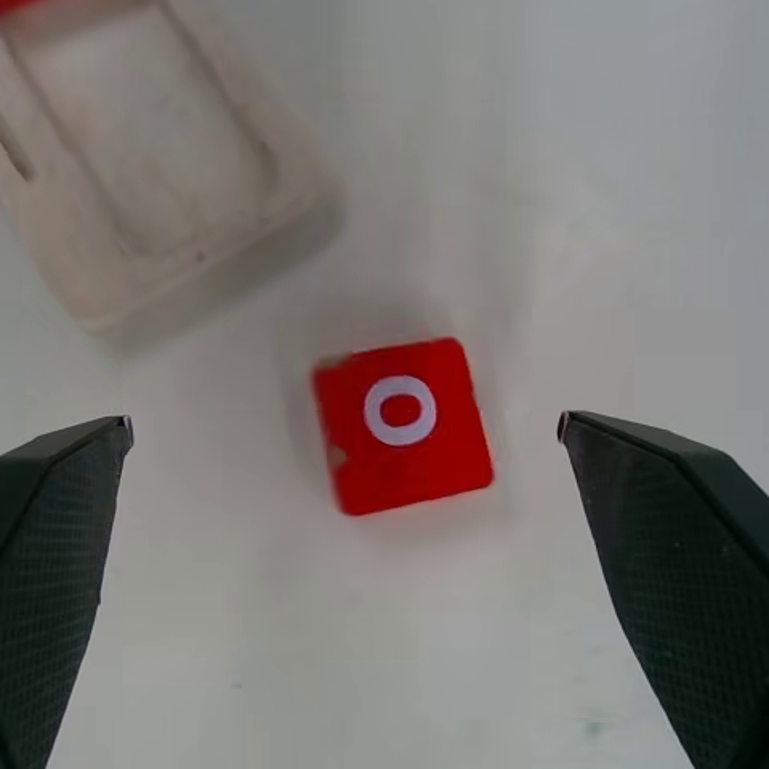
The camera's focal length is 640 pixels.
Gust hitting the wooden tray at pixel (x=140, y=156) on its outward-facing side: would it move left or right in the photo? right
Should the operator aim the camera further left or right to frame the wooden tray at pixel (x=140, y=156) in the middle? left
